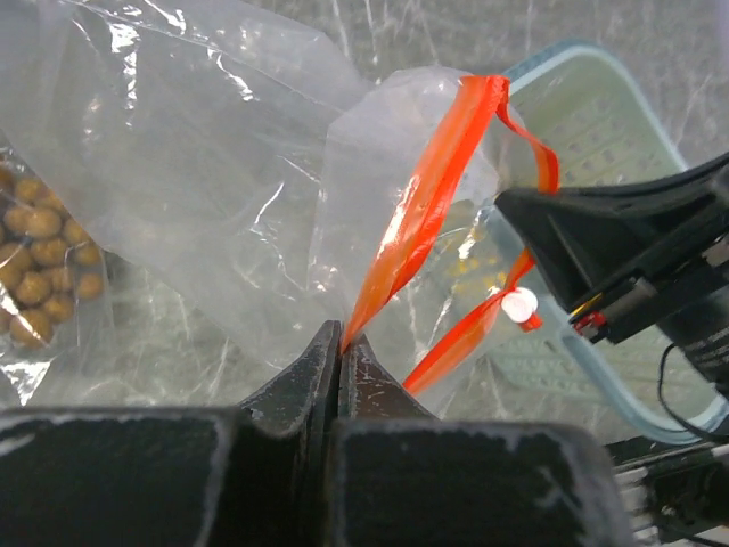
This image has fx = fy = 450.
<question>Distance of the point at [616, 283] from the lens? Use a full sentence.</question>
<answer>The distance from the camera to the point at [616, 283] comes out to 21 centimetres.</answer>
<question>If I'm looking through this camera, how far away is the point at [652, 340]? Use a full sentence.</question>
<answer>Judging by eye, the point at [652, 340] is 43 centimetres from the camera.</answer>
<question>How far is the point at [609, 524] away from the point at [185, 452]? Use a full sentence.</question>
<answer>Measured point to point, the point at [609, 524] and the point at [185, 452] are 3 centimetres apart.</answer>
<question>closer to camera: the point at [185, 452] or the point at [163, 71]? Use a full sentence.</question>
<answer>Of the point at [163, 71] and the point at [185, 452], the one nearer the lens is the point at [185, 452].</answer>
